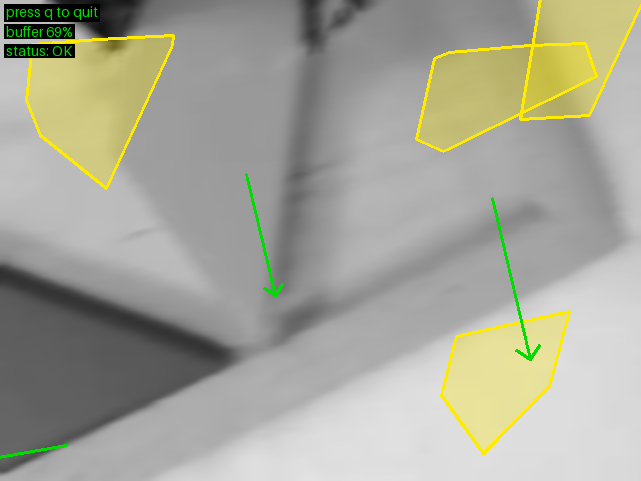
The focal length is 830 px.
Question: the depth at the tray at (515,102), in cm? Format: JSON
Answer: {"answer_cm": 13.2}

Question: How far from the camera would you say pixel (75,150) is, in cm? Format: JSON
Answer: {"answer_cm": 12.6}

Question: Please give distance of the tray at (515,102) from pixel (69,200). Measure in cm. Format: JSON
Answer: {"answer_cm": 7.1}

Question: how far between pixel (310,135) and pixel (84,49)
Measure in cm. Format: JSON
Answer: {"answer_cm": 3.8}

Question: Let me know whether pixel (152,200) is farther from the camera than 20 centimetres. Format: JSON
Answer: {"answer": false}

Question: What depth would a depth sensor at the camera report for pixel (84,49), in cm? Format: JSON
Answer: {"answer_cm": 12.5}

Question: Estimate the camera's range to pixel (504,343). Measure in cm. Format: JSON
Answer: {"answer_cm": 14.0}

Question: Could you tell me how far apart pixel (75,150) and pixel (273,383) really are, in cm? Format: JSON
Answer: {"answer_cm": 4.6}

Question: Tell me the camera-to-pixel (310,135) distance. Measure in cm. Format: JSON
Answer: {"answer_cm": 13.1}

